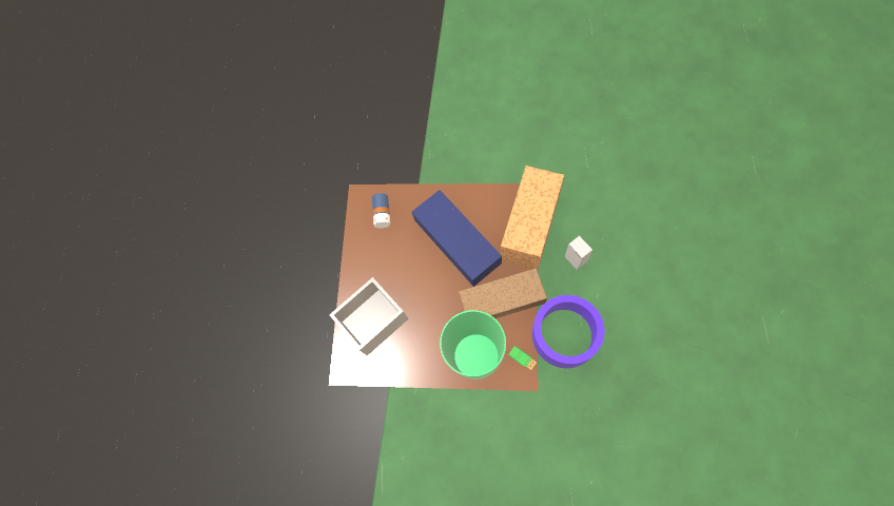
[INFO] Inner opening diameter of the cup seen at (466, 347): 8.1 centimeters
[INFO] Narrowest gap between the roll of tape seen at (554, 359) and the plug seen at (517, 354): 1.1 centimeters
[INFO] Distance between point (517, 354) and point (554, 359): 6.3 centimeters
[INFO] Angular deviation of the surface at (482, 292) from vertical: 90°
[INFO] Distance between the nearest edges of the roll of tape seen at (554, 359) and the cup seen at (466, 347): 4.7 centimeters
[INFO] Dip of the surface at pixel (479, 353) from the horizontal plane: 0°
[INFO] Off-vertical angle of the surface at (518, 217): 90°
